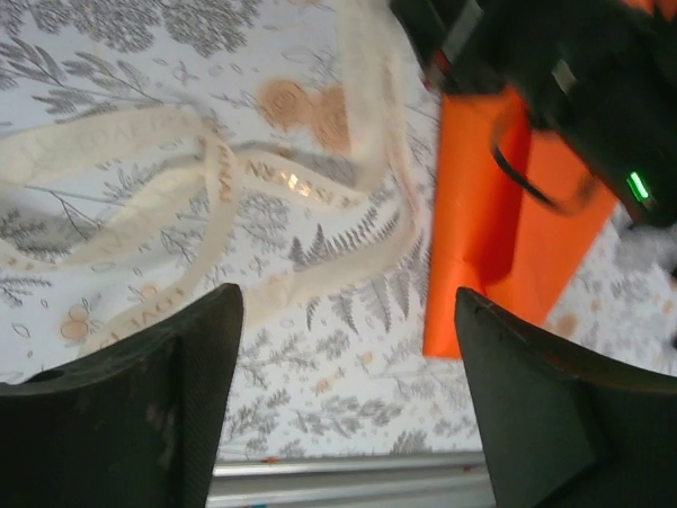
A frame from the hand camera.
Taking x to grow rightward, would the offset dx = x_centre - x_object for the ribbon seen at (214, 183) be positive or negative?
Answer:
Positive
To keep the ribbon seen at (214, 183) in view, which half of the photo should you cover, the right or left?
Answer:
Right
